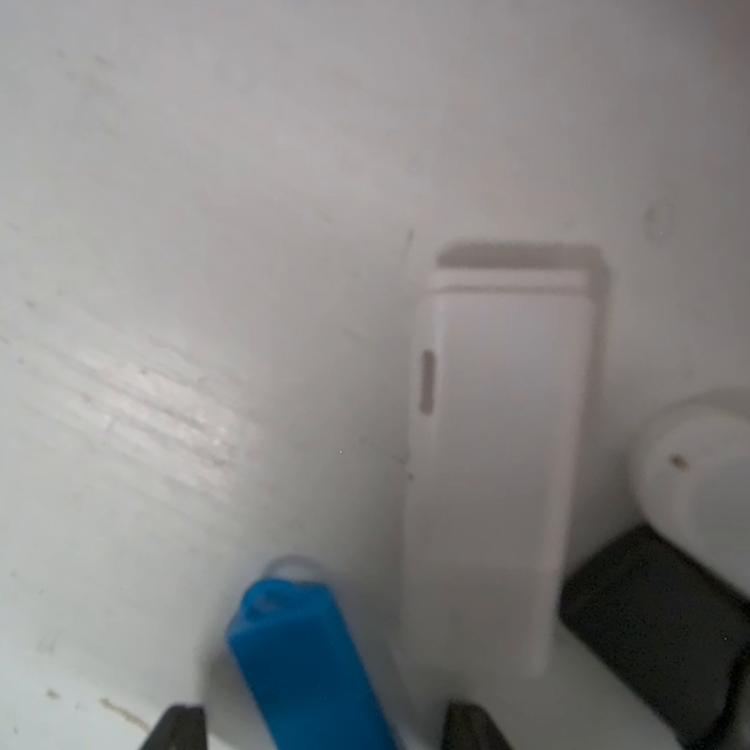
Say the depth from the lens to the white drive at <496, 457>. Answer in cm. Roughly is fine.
8 centimetres.

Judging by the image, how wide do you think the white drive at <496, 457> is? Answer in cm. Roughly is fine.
2 centimetres.

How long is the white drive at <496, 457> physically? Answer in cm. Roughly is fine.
6 centimetres.

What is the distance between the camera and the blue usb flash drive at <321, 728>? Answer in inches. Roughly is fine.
3 inches.

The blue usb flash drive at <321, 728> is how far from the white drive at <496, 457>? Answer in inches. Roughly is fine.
2 inches.

